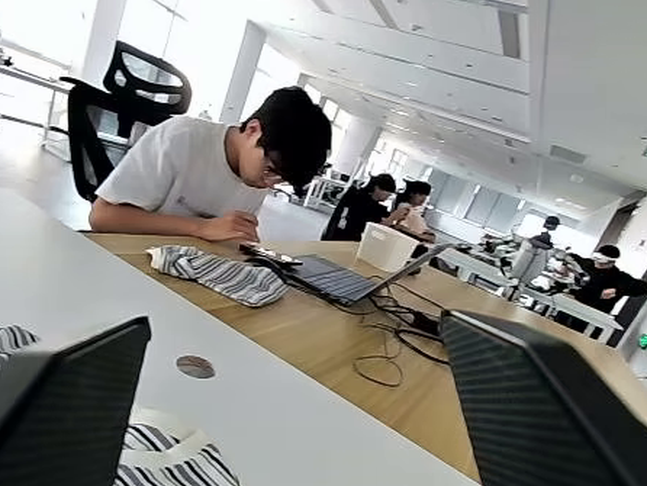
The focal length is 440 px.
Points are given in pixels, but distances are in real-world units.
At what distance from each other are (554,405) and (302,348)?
0.607 metres

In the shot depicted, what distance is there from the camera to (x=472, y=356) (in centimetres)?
8.7

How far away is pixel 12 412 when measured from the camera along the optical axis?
0.183 feet

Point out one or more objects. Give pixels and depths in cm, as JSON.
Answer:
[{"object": "wooden desk", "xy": [331, 330], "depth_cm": 75.9}]

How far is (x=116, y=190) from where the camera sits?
0.952 m

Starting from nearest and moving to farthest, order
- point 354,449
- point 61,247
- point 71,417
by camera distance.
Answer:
point 71,417, point 354,449, point 61,247

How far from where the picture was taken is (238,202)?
108.6 cm

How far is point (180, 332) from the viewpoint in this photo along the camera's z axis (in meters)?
0.535

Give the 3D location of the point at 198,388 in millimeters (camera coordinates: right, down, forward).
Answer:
(-129, 150, 441)

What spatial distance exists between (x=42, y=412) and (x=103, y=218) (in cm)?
97.5

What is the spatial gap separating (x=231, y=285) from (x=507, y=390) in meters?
0.707

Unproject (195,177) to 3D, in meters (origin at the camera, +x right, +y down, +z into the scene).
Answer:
(-0.293, -0.147, 1.009)

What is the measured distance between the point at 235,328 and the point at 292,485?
31.1cm

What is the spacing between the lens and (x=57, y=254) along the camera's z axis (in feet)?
2.023

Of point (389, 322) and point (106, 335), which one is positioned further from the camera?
point (389, 322)

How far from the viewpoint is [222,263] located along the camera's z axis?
2.630 ft

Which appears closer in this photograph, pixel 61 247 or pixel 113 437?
pixel 113 437

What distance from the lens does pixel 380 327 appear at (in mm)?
860
